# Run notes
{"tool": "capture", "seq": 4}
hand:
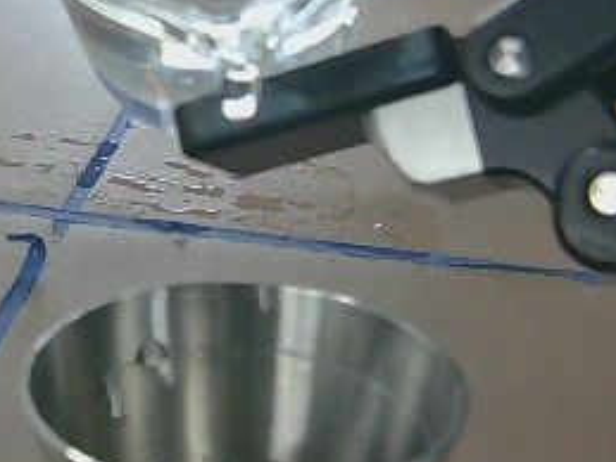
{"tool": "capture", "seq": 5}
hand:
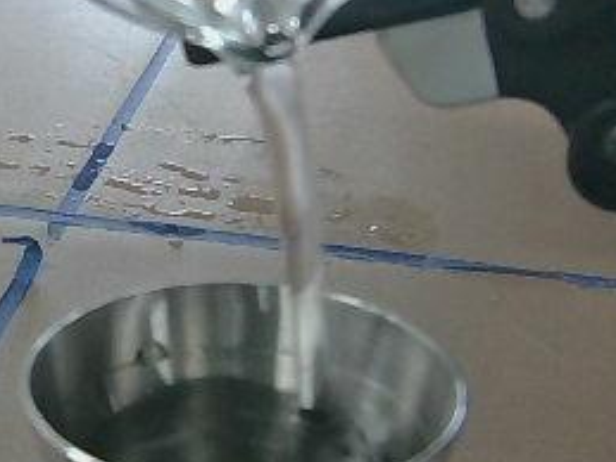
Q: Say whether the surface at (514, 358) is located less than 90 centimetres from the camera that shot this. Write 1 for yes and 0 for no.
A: 1
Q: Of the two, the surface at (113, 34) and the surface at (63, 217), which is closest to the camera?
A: The surface at (63, 217)
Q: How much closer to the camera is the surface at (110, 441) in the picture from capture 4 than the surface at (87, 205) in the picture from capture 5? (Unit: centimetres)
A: 39.8 centimetres
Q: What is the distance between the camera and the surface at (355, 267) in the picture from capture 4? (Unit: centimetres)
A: 54.2 centimetres
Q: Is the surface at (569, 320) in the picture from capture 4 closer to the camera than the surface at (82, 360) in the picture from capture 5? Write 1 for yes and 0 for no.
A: 0
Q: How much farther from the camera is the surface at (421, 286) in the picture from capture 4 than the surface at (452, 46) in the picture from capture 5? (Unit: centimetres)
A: 38.4 centimetres
